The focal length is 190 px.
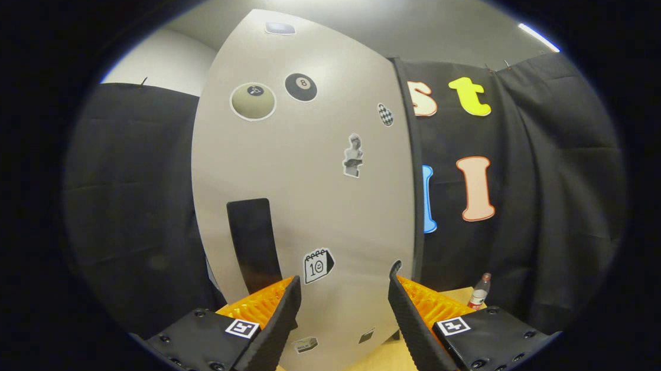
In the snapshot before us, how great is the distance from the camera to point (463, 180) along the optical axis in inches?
23.01

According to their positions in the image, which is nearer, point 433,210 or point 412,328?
point 412,328

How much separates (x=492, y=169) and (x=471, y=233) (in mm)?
299

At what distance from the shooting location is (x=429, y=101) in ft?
2.047

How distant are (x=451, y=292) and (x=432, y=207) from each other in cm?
43.5

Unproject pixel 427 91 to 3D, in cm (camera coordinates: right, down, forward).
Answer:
(37.7, -45.0, 62.6)

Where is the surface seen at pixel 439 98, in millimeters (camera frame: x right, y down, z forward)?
(421, -414, 612)

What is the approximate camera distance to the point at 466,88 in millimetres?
574

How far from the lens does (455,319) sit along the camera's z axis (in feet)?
0.183

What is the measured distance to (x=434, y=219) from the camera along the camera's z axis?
0.610m

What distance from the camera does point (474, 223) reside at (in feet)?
1.860

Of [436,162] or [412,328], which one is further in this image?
[436,162]

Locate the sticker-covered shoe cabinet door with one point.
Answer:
[307, 206]

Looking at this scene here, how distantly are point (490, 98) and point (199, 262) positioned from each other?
66.74 inches

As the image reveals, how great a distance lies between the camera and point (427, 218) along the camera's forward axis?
0.616 metres

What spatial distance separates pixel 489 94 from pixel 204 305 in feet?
6.117

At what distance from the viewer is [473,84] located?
56.1 cm
